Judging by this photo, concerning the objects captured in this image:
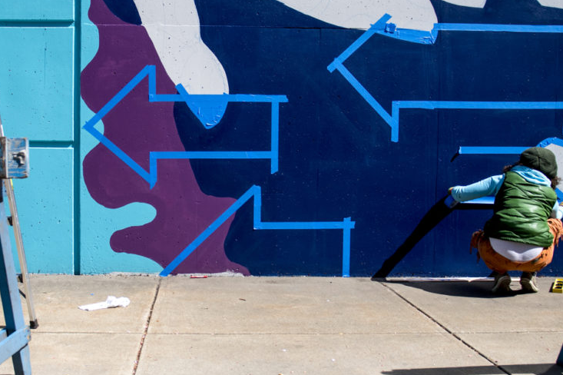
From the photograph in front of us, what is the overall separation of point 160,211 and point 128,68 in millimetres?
1395

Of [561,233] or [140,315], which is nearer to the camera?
[140,315]

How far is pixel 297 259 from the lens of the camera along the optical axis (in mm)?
6699

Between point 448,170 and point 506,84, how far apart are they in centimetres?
103

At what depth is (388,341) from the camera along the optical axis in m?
4.57

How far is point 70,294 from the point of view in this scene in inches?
227

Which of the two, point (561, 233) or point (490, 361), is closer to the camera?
point (490, 361)

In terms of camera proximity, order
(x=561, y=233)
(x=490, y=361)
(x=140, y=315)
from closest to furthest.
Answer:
(x=490, y=361)
(x=140, y=315)
(x=561, y=233)

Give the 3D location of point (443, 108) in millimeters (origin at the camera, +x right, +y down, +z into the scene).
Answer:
(1601, -775, 6771)

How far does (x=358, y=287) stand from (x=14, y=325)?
3501 mm

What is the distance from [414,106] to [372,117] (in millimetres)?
432

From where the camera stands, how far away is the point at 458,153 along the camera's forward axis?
22.3 ft

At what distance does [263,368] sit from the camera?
13.1 feet

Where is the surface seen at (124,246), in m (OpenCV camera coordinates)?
(-1.52, 0.57, 6.57)

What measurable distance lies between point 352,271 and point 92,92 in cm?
307

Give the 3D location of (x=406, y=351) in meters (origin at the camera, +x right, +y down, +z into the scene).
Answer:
(0.81, 1.06, 4.35)

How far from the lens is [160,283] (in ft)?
20.6

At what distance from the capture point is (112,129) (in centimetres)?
657

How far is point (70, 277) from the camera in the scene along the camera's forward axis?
643 cm

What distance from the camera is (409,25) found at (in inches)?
266

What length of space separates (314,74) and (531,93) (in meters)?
2.19

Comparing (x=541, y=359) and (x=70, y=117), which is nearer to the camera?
(x=541, y=359)

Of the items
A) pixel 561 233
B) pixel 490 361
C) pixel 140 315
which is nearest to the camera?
pixel 490 361
